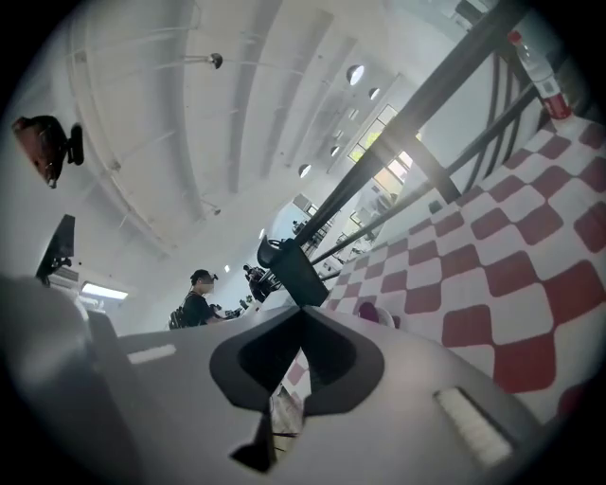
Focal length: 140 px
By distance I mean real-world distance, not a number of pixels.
direct distance the spot at x=315, y=117–the spot at x=266, y=176	2.7 m.
the eggplant at x=368, y=310 z distance from camera	0.3 m.
nearer of the spot at x=266, y=176 and the spot at x=201, y=266	The spot at x=201, y=266.
